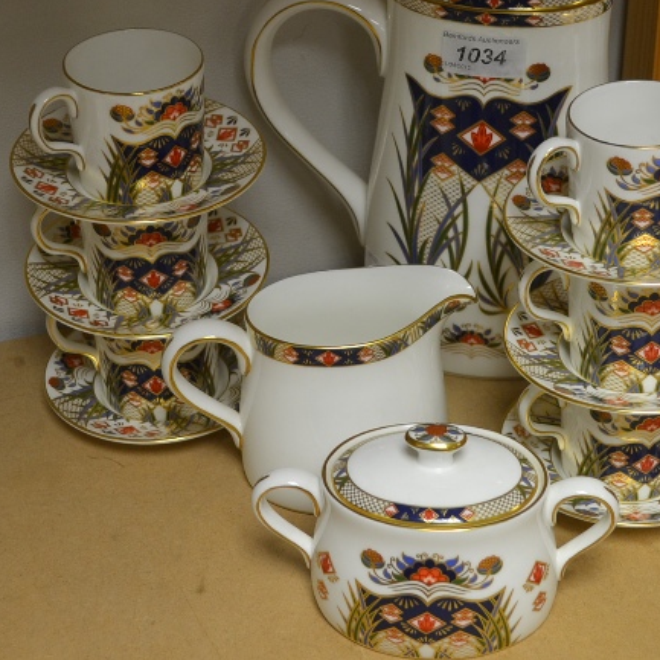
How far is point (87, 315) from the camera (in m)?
0.92
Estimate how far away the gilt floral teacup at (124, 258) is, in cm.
89.3
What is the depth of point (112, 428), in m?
0.94
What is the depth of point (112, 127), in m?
0.85
